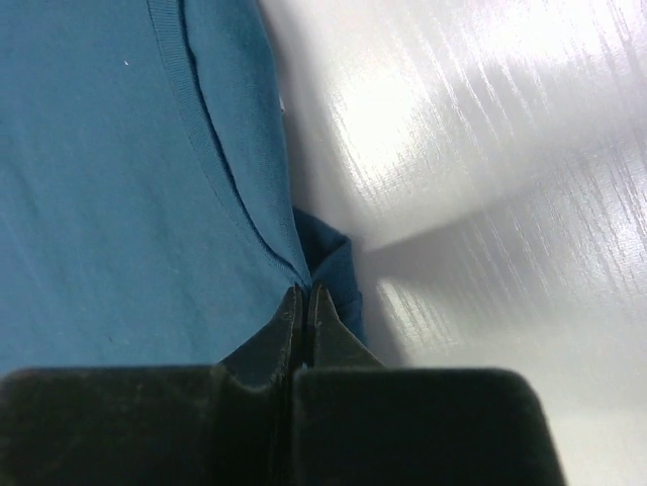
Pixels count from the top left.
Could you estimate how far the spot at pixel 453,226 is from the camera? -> 13.9cm
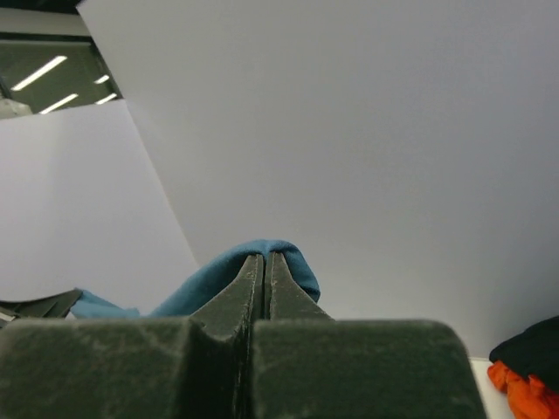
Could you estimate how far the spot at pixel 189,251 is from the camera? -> 122.6cm
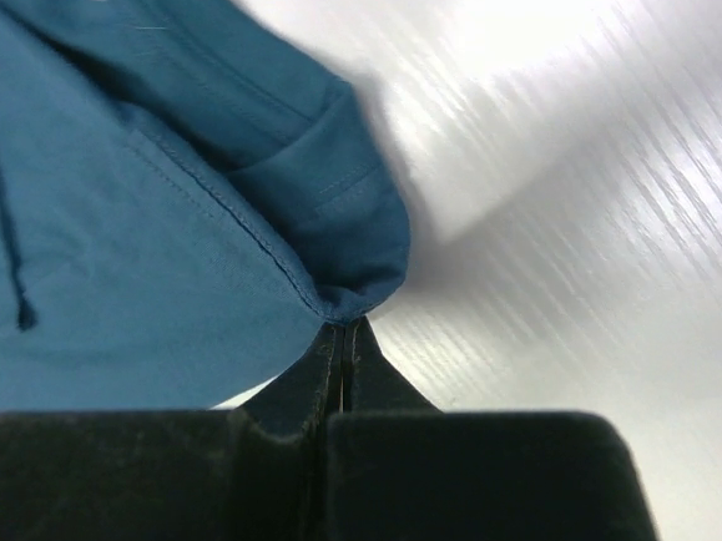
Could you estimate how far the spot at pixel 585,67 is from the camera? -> 12.7cm
